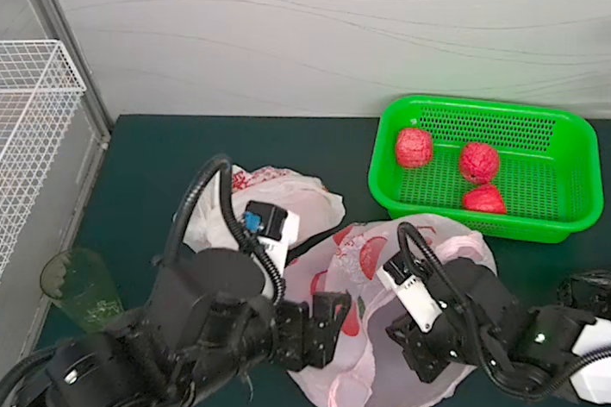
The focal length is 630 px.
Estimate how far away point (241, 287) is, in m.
0.454
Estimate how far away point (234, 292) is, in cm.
44.8
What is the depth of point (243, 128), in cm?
121.0
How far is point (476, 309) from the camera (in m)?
0.612
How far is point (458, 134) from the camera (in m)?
1.180
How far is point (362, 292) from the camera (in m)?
0.840
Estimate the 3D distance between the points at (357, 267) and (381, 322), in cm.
8.1
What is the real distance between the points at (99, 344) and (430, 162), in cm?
77.0
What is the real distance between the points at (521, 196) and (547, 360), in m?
0.566
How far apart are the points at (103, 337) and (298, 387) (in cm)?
38.1
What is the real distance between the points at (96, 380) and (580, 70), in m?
1.023
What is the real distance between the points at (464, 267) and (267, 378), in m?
0.220
